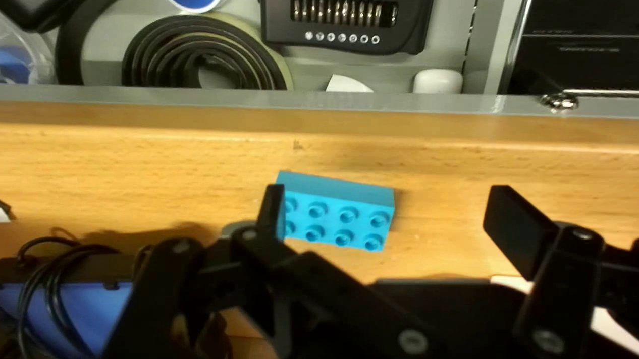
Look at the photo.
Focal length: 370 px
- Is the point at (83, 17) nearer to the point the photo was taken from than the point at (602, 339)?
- No.
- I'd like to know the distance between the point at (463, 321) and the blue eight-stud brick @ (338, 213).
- Roughly 11.3 cm.
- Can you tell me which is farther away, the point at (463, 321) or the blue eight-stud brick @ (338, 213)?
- The blue eight-stud brick @ (338, 213).
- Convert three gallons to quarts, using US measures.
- Three US gallons is 12 quarts.
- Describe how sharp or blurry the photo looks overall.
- Slightly soft and grainy
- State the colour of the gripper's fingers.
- The gripper's fingers are black.
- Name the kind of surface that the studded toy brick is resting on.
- A light wooden surface
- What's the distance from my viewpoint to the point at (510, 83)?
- Roughly 29.0 cm.
